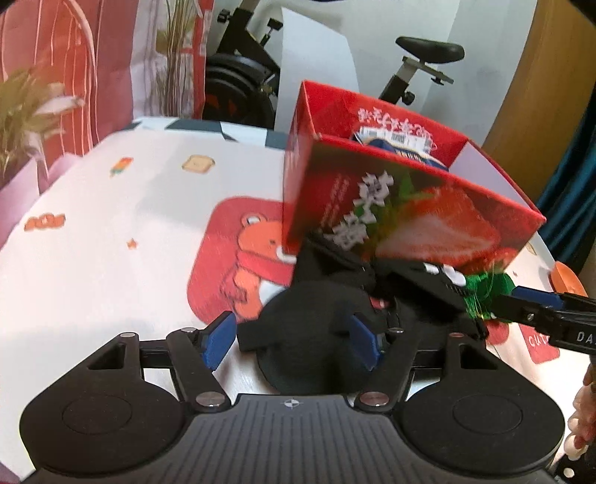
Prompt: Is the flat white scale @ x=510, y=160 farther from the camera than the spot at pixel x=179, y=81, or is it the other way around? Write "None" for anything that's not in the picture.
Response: None

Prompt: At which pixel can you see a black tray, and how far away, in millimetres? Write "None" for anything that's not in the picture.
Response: None

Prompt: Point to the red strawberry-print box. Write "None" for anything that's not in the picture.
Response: x=402, y=209

